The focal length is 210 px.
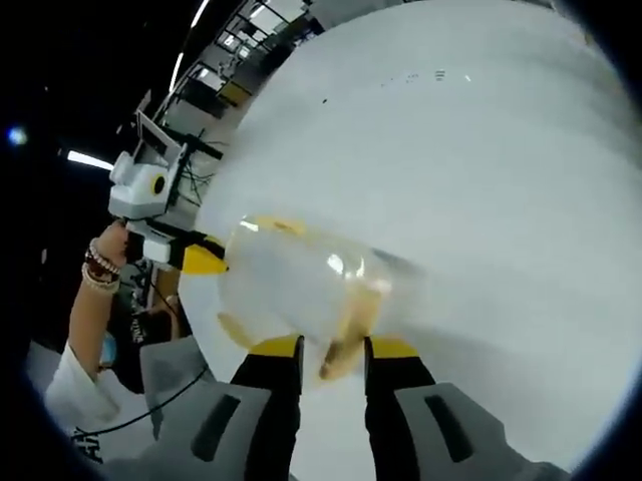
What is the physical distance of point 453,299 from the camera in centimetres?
13.9

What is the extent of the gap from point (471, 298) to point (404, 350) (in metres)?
0.08

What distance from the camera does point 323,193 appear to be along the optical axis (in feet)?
0.84

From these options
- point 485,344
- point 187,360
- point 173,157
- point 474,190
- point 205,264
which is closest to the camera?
point 485,344

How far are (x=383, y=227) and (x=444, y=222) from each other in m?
0.06

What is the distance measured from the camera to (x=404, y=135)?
202mm

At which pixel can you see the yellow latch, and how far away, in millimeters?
(339, 353), 113 millimeters

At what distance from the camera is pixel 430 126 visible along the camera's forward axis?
184mm

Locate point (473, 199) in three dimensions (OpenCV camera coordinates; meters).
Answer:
(0.121, -0.037, 0.144)

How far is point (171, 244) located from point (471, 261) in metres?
0.28

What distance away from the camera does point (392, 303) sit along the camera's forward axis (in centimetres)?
17.0

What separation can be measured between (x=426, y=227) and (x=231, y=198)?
433 millimetres

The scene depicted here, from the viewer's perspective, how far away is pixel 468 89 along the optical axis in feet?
0.52

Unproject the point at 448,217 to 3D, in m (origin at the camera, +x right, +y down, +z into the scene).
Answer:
(0.100, -0.022, 0.156)

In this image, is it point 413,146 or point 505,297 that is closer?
point 505,297

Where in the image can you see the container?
[296, 281]

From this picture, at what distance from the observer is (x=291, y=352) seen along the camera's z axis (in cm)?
8.8

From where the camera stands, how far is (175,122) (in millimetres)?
3850

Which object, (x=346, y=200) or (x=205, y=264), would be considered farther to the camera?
(x=346, y=200)
